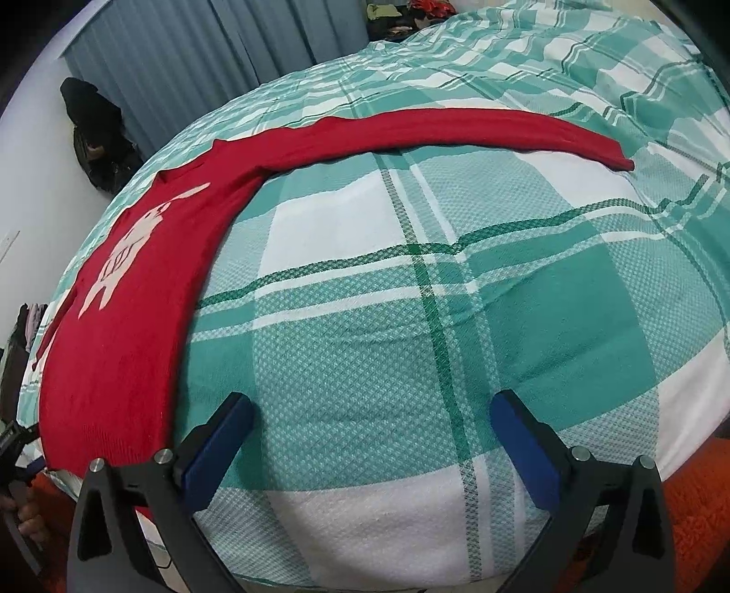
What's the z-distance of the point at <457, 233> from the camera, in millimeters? 123 millimeters
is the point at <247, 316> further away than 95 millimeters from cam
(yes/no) yes
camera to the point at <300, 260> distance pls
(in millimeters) 133 millimeters
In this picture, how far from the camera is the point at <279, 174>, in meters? 0.228 meters
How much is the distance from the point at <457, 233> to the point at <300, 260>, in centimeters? 7.6 centimeters
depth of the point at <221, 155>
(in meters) 0.318 meters
